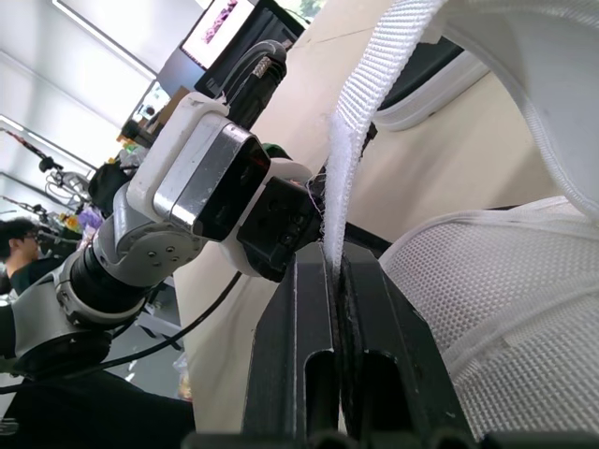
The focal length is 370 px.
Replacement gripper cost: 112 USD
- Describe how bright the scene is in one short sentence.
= The scene is brightly lit, with strong light at the upper left.
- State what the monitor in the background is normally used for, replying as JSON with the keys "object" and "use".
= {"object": "monitor", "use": "displaying images and information from a computer"}
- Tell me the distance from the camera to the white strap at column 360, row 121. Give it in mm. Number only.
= 78
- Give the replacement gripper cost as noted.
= 112 USD
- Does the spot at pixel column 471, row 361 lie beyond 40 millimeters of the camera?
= yes
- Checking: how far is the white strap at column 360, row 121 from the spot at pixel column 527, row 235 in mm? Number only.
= 69
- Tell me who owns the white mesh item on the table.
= The photo can't show who owns the white mesh item.
